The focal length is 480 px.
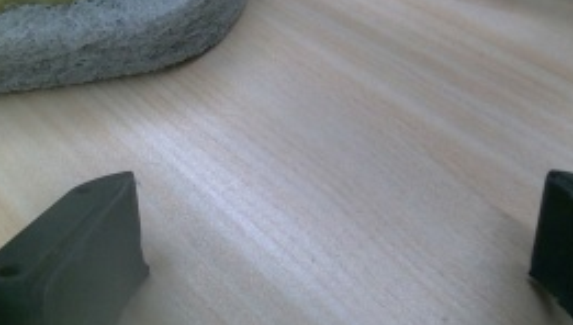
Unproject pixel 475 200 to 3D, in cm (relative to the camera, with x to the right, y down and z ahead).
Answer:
(4.3, 0.9, 10.8)

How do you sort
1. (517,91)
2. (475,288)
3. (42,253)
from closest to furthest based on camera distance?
(42,253)
(475,288)
(517,91)

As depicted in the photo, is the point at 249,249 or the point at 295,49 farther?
the point at 295,49

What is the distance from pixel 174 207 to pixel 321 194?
1.32 inches

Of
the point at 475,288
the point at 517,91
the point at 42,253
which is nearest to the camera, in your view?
the point at 42,253

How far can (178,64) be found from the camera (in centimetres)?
12.9

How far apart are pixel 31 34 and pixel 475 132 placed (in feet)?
0.346

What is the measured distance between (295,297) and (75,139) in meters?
0.066

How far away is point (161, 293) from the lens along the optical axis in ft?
0.326

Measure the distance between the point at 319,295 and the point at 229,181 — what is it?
0.109ft

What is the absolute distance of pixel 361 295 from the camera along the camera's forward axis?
0.098 meters

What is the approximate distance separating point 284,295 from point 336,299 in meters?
0.011

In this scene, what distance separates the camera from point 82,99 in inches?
4.87

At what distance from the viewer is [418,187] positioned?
0.110 meters

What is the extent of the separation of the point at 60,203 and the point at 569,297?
85 mm

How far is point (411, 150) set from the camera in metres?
0.114

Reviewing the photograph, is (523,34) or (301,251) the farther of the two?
(523,34)

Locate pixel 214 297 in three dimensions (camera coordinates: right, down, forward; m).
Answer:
(-0.015, 0.028, 0.099)

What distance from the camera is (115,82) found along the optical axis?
0.413 ft

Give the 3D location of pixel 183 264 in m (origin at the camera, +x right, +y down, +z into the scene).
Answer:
(-0.022, 0.022, 0.102)

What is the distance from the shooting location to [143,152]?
116 millimetres

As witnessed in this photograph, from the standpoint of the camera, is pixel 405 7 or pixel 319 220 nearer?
pixel 319 220

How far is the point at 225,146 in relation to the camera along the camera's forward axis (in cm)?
11.6
